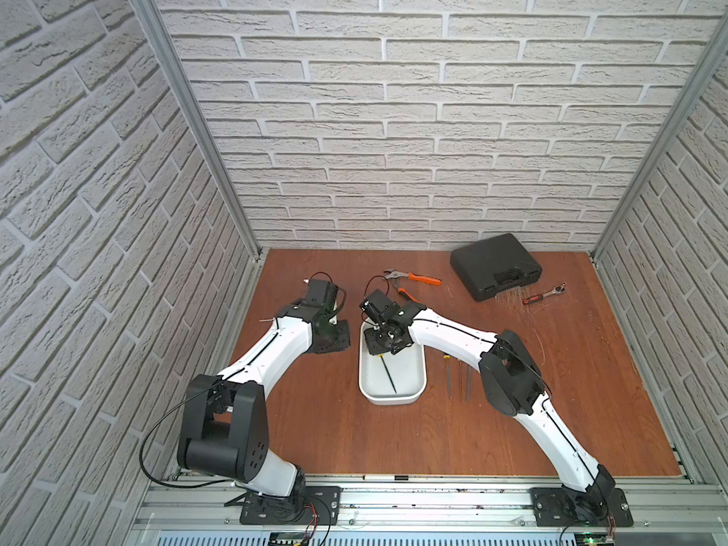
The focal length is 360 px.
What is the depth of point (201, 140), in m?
0.931
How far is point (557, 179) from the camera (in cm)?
106.0
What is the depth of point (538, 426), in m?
0.625
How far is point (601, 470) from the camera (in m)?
0.666
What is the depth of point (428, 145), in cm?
97.7
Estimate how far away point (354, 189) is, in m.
1.086
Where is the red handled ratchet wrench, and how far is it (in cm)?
(534, 299), 110.0 cm
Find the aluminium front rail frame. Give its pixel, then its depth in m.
(392, 518), 0.763 m
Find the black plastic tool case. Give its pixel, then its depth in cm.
(487, 267), 112.7 cm
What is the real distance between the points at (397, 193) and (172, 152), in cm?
57.6
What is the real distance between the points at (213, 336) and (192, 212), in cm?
35.3
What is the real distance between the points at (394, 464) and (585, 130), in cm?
96.1
